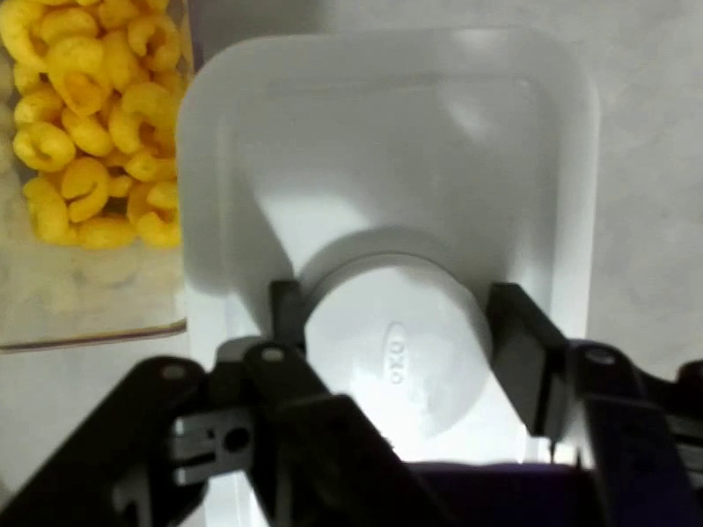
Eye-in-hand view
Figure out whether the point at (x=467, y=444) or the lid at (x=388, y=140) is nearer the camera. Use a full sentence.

Comparing the lid at (x=388, y=140) and the point at (x=467, y=444), the smaller distance from the camera belongs to the lid at (x=388, y=140).

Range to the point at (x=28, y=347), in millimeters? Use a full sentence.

From where the picture was taken, the point at (x=28, y=347) is about 381mm away.

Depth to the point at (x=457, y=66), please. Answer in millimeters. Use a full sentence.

The camera sees the point at (x=457, y=66) at a depth of 157mm.

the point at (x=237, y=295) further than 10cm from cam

Yes.

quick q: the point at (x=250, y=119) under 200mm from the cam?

Yes.

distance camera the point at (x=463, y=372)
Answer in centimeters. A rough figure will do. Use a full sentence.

The point at (x=463, y=372) has a depth from the camera of 17cm.

